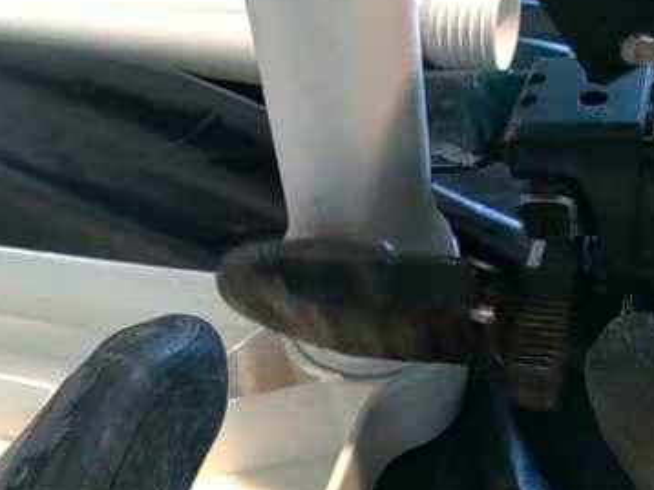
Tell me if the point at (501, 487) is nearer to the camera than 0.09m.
no
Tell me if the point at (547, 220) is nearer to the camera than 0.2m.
yes
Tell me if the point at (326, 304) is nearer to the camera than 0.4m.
yes
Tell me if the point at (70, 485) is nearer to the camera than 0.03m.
no
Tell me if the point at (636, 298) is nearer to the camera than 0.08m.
no
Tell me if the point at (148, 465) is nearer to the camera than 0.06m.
no
